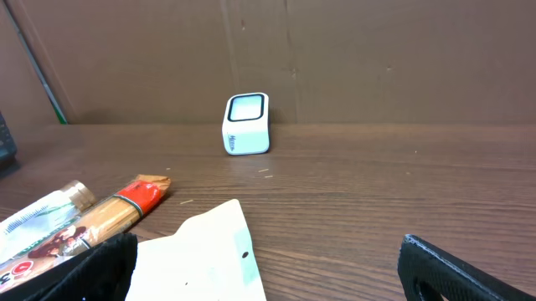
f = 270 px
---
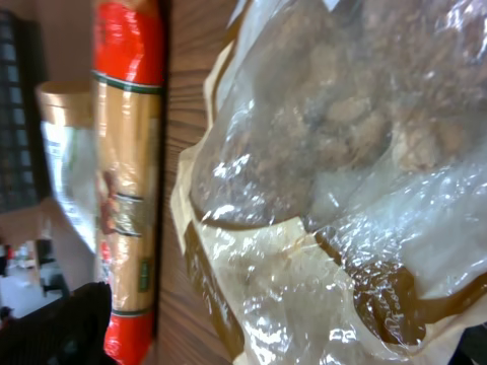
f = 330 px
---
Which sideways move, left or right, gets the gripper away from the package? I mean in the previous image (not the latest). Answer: right
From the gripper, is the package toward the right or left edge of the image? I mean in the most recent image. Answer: left
